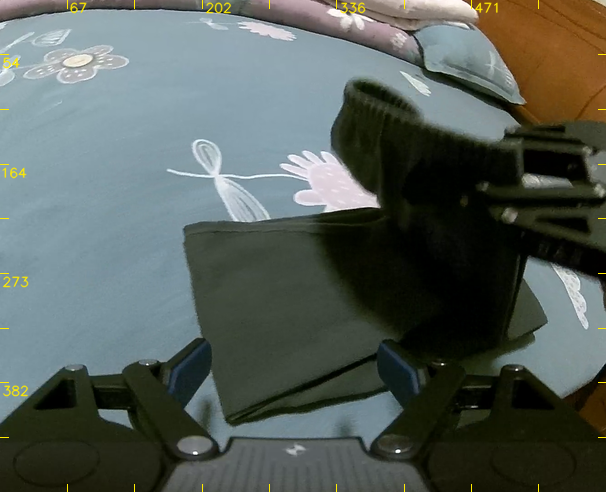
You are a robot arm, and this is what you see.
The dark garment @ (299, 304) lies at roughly 0.244 meters from the camera.
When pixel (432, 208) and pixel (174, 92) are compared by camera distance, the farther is pixel (174, 92).
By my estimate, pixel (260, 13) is 0.789 meters from the camera.
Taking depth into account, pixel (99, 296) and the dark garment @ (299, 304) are 0.143 meters apart.
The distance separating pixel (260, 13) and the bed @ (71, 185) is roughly 0.807 meters.
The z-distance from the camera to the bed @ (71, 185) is 0.253 meters.
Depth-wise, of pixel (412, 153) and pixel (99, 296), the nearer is pixel (412, 153).
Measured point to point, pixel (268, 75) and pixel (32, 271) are 0.474 meters apart.
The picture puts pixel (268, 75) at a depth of 0.525 meters.
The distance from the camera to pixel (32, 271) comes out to 0.193 meters.
